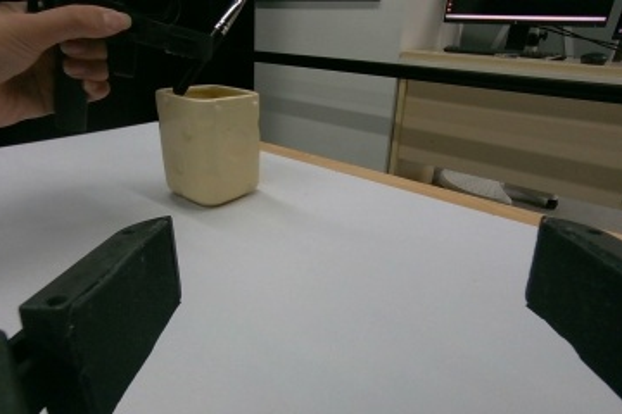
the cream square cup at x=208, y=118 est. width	95 millimeters
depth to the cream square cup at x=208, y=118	341 millimeters
